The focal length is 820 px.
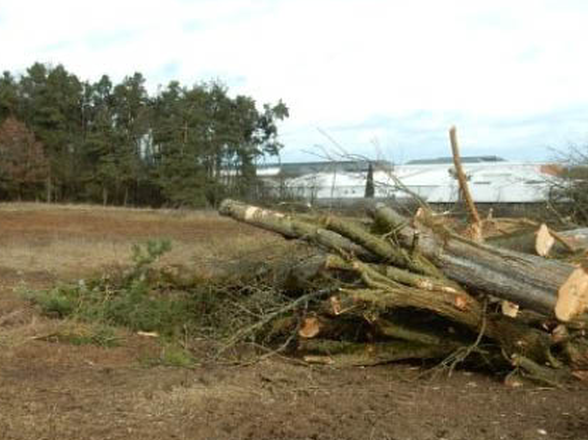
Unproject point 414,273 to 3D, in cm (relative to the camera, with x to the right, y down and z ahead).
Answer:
(90, 41, 623)

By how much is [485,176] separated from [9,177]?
90.6 ft

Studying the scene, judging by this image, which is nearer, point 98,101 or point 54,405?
point 54,405

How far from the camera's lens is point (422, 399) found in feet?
18.2

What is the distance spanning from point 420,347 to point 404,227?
0.96 metres

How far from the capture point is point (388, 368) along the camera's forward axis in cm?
650

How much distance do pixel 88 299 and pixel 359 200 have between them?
2.85m

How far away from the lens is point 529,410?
5311mm

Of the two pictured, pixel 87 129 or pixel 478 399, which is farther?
pixel 87 129

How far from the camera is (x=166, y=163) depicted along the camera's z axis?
1541 inches

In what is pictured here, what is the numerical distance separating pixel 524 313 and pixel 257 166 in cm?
2852

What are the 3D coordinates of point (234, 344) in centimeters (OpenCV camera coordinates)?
(-50, 106, 690)

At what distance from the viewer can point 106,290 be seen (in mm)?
8237

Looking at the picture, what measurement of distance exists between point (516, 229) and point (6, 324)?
16.8 feet

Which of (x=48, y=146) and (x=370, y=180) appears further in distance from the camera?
(x=48, y=146)

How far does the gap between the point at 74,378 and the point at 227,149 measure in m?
32.4

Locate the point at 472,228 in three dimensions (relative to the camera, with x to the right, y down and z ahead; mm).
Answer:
(1676, 90, 7929)

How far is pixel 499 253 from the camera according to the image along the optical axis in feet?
20.5

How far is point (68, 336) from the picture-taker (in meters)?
7.16

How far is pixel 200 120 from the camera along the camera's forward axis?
124ft

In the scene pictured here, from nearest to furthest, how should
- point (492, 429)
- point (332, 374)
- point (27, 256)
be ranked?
point (492, 429) < point (332, 374) < point (27, 256)

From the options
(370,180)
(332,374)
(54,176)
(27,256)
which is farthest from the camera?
(54,176)

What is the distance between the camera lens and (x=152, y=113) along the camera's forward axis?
144 ft
